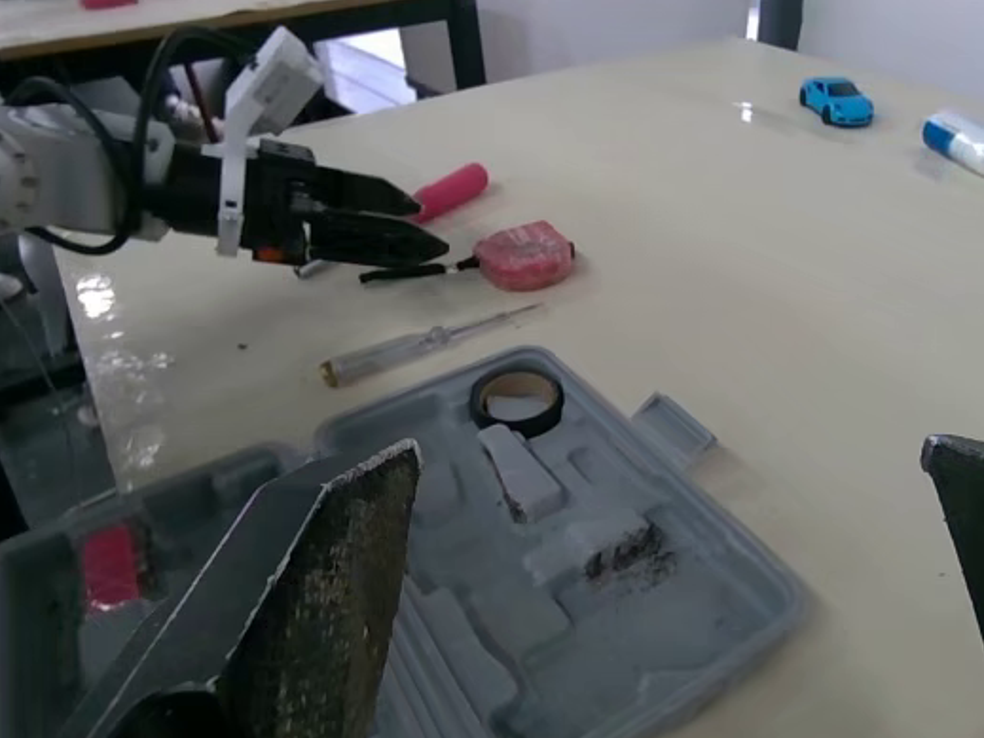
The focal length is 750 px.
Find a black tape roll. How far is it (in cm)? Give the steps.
Location: (510, 380)
Edge pixels: (471, 389), (562, 408)
Size in the image = sqrt((562 - 471)**2 + (408 - 389)**2) = 93 px
Actual size ~ 4.5 cm
Distance from the camera = focal length * actual size / size in the image = 750 * 4.5 / 93 = 36.3 cm
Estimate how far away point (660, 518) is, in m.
0.293
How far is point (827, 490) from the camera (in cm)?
31.2
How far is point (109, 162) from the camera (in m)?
0.361
